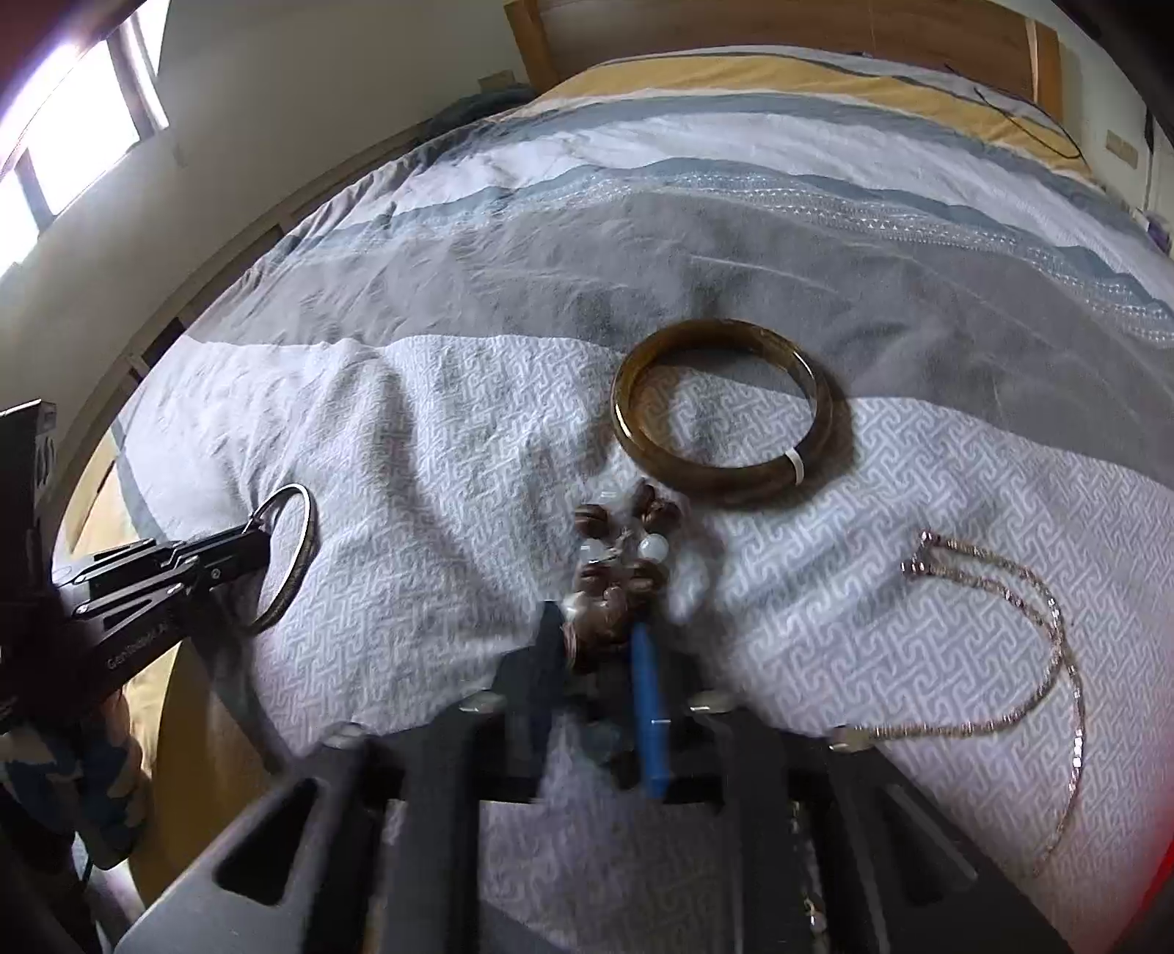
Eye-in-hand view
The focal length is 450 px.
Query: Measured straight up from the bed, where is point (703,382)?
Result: 0.0 centimetres.
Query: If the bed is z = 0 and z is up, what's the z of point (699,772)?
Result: 2.8 centimetres.
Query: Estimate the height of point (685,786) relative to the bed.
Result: 2.7 centimetres.
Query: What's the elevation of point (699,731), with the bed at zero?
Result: 2.4 centimetres.
